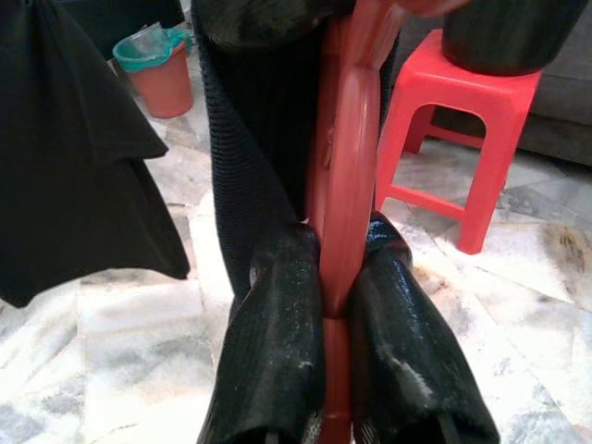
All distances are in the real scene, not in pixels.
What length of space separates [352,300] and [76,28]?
0.55 m

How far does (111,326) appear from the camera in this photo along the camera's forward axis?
3.006ft

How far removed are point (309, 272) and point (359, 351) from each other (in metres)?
0.02

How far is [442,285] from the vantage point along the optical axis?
95.3 cm

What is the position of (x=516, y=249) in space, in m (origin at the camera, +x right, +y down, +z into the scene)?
(0.593, 0.077, 1.021)

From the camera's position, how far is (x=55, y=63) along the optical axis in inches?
18.77

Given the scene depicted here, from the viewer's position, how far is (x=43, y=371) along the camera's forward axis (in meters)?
0.85

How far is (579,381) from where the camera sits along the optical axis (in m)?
0.78

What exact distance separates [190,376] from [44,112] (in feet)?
1.97

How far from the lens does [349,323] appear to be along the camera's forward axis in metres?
0.07

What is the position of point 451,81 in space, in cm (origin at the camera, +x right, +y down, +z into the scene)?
(32.6, -30.1, 80.3)

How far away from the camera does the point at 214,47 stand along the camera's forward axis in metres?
0.08

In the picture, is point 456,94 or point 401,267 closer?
point 401,267

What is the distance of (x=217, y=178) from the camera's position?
105mm

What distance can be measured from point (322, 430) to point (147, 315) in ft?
3.18

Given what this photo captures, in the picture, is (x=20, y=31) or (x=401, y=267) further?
(x=20, y=31)

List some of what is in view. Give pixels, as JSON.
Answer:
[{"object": "red hanger", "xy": [344, 203]}]

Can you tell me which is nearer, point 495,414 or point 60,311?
point 495,414
